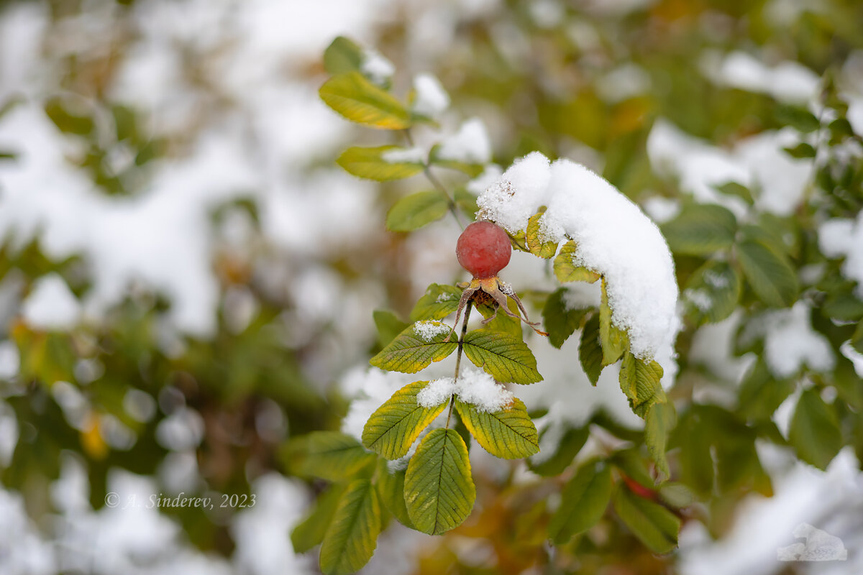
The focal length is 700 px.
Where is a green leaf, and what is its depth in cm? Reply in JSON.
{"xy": [439, 483], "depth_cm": 22.7}
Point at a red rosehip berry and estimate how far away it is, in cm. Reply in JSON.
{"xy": [483, 249], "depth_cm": 23.0}
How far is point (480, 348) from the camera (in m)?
0.231
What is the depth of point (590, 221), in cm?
23.7
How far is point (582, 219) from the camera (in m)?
0.238
